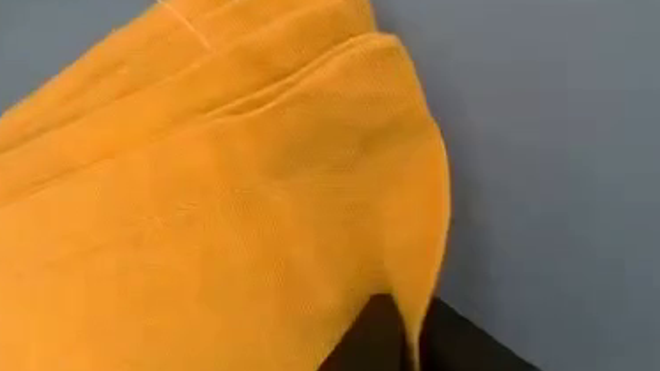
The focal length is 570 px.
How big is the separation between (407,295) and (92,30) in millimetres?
78

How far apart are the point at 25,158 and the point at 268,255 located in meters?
0.054

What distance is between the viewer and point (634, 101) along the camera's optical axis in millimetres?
88

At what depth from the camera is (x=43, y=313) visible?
11.9 centimetres

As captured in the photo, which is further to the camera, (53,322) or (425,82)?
(53,322)

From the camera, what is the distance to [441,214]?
98 mm

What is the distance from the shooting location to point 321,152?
0.336 ft

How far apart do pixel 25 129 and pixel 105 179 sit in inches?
0.79

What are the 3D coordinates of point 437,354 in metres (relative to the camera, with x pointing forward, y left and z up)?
(0.081, -0.016, -0.024)

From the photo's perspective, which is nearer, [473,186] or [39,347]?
[473,186]

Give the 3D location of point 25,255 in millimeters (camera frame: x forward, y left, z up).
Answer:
(118, 62, -14)

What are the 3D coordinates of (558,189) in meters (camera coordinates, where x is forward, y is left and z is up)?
(0.092, -0.037, -0.001)

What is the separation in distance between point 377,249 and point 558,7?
5.0 cm

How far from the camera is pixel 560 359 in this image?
0.092 m

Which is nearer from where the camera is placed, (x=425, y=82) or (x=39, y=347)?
(x=425, y=82)

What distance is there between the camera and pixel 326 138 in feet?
0.333

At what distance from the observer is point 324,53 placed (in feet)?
0.334

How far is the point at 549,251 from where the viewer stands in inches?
3.66

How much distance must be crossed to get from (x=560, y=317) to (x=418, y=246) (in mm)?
26

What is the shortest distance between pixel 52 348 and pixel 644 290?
11.3 cm

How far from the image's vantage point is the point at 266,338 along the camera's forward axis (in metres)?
0.108
